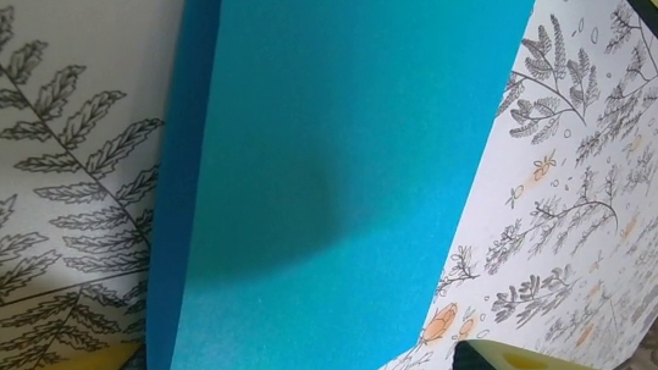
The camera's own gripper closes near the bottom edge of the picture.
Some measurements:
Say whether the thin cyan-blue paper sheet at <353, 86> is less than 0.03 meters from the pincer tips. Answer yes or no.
no

